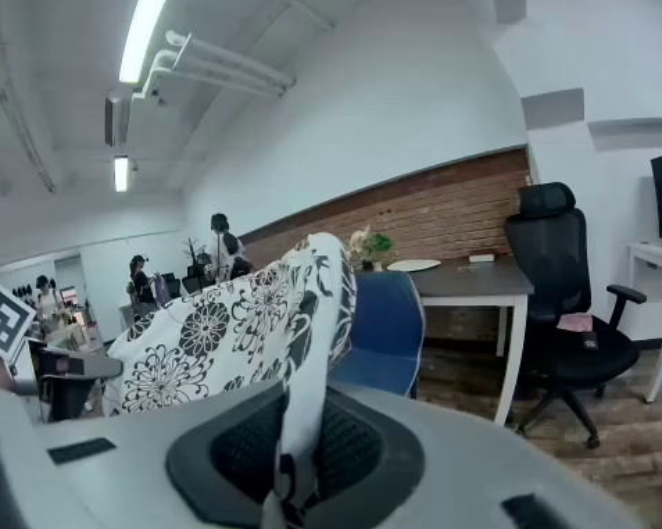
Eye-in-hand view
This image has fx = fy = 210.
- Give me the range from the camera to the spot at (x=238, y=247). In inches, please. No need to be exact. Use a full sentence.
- Seen from the camera, the spot at (x=238, y=247) lies at a depth of 71 inches.
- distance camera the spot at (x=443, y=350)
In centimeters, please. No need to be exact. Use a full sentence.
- In this image, the depth of the spot at (x=443, y=350) is roughly 153 centimeters.
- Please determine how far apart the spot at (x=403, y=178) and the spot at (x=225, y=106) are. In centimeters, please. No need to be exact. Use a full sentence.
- The 3D distance between the spot at (x=403, y=178) and the spot at (x=225, y=106) comes to 232 centimeters.
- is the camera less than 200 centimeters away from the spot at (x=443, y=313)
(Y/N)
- Y
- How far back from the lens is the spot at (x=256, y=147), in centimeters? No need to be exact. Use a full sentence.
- The camera sees the spot at (x=256, y=147) at a depth of 221 centimeters.
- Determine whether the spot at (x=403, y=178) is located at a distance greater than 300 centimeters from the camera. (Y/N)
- N
